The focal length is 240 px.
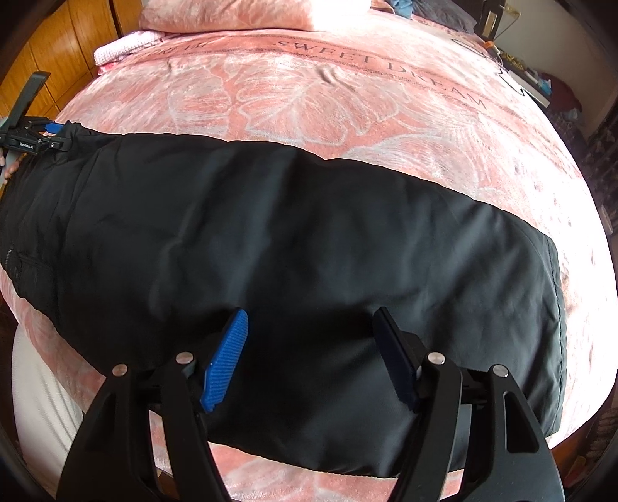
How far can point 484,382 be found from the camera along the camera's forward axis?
0.061 metres

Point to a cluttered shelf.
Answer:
(532,77)

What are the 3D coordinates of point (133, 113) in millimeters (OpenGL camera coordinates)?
(-255, 202, -225)

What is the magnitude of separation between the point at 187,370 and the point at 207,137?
0.589 ft

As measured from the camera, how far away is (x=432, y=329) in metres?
0.129

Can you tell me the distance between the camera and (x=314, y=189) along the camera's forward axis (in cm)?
15.2

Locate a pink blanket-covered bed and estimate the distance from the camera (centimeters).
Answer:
(328, 100), 23.3 centimeters

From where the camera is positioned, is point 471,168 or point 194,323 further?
point 471,168

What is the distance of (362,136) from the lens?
8.31 inches

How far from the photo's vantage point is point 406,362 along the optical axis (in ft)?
0.245

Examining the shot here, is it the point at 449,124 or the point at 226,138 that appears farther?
the point at 449,124

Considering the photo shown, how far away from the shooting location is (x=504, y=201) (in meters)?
0.195

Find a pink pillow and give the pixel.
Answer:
(231, 15)

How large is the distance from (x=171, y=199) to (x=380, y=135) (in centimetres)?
20.0

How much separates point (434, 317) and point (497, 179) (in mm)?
207

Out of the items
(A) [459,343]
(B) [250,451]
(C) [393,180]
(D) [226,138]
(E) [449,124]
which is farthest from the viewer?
(E) [449,124]

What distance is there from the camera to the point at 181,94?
23.6cm

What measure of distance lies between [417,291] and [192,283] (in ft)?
0.449

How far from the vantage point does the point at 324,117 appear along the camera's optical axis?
21.9 centimetres

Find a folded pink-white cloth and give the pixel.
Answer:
(123, 46)

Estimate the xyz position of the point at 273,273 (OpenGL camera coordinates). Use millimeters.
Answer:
(-21, -12, -132)
